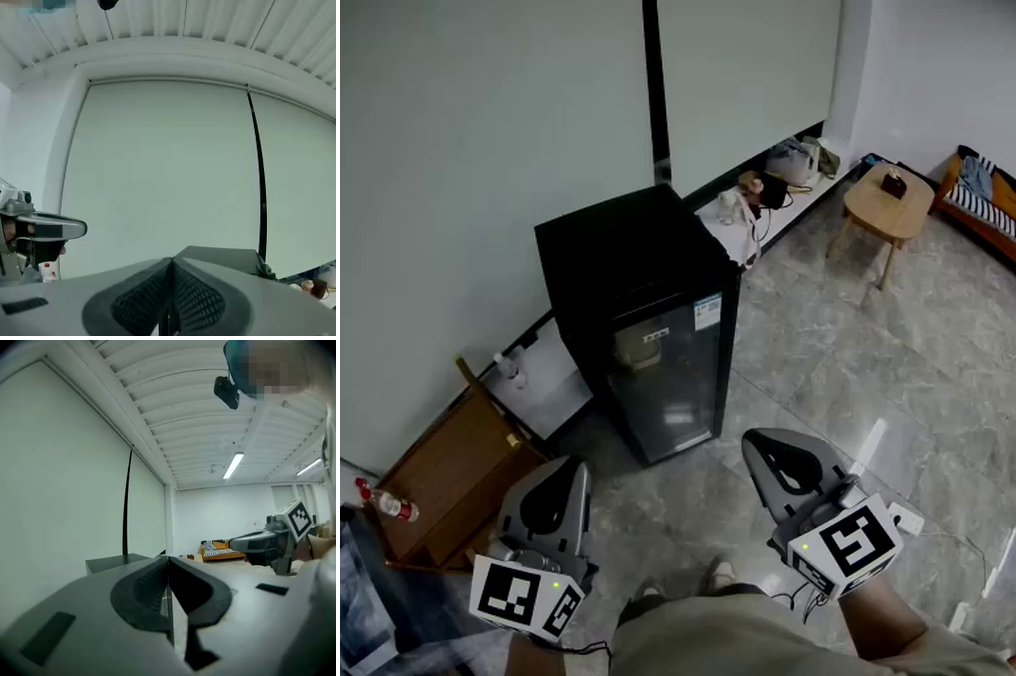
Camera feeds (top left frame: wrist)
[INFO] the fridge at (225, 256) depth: 0.53m
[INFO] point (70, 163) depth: 1.16m
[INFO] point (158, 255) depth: 0.95m
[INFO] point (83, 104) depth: 1.34m
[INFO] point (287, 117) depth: 1.34m
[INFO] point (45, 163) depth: 0.93m
